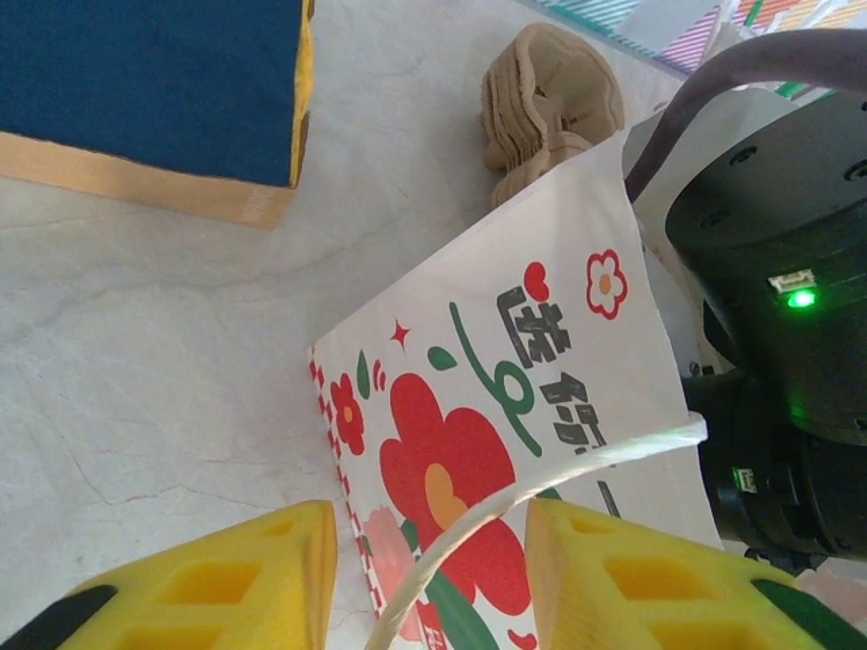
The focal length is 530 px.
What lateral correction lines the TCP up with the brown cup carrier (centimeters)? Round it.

right by 11 cm

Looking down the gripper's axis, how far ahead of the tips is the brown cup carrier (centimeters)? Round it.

about 43 cm

